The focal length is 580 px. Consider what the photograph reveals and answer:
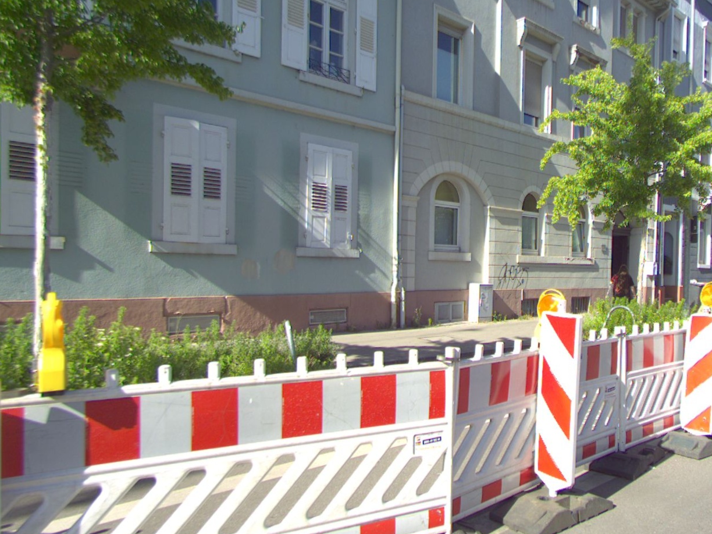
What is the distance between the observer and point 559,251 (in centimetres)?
1680

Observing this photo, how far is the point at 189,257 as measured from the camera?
10084 mm

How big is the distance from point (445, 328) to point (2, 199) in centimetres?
841

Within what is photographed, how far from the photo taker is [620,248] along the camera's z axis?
21447 millimetres

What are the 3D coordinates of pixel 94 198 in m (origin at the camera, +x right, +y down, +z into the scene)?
(-3.93, -1.00, 9.20)

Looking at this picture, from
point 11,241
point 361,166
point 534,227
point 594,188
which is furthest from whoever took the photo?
point 534,227

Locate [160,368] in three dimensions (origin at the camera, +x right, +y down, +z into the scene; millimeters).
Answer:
(-1789, 903, 5535)

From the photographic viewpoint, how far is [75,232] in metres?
9.05

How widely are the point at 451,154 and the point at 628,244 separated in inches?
431

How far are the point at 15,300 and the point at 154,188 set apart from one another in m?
2.50

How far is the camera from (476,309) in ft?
47.4

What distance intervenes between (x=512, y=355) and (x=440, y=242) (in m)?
4.70

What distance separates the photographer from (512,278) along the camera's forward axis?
1541 centimetres

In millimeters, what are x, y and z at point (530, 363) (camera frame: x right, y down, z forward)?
(2858, 1520, 9233)

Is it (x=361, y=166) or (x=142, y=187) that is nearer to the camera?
(x=142, y=187)

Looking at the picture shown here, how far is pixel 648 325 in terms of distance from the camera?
11789mm

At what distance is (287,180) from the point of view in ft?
36.7

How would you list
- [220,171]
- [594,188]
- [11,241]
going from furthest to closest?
[594,188]
[220,171]
[11,241]

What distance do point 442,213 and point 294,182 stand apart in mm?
4969

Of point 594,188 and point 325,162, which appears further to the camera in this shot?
point 594,188

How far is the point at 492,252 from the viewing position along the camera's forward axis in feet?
49.0

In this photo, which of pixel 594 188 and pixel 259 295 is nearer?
pixel 259 295

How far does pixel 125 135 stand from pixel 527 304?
36.7 ft
